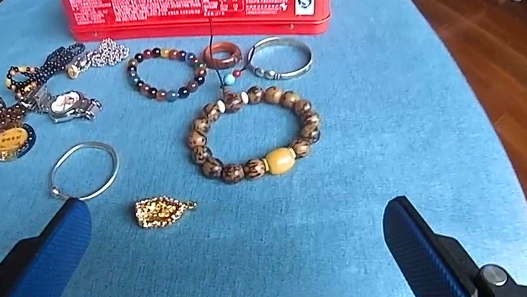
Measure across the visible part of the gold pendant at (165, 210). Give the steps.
Real size ≈ 3.3 cm
Edge pixels: (133, 216), (195, 206)
Size in the image = √((195 - 133)² + (216 - 206)²) = 63 px
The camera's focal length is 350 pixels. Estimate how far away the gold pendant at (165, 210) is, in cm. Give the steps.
Depth = focal length · real size / size in the image = 350 · 3.3 / 63 = 18.3 cm
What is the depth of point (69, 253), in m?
0.089
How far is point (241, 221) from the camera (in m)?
0.171
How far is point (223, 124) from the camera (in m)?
0.221
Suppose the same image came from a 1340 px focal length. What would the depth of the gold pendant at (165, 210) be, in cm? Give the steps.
Depth = focal length · real size / size in the image = 1340 · 3.3 / 63 = 70.2 cm
